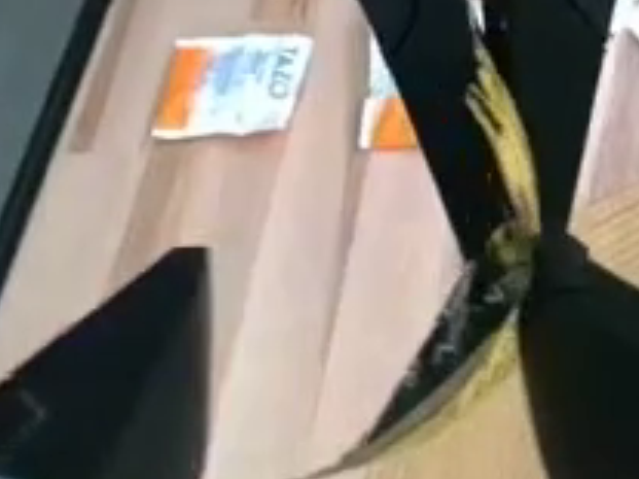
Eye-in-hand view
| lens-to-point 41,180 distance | 0.556 m |
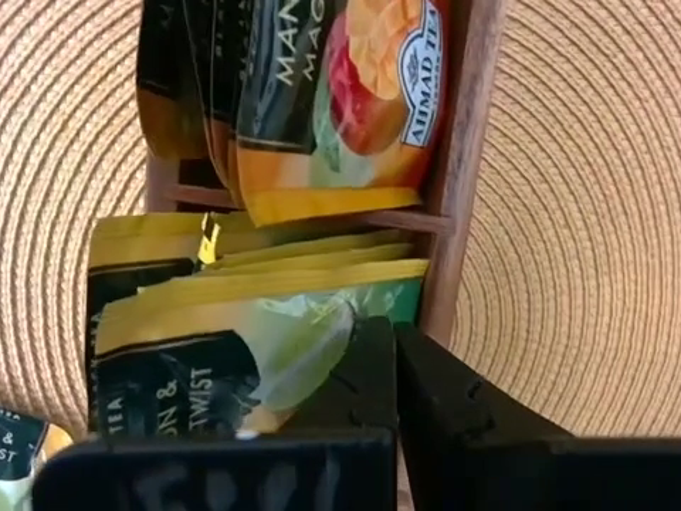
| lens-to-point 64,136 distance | 0.153 m |
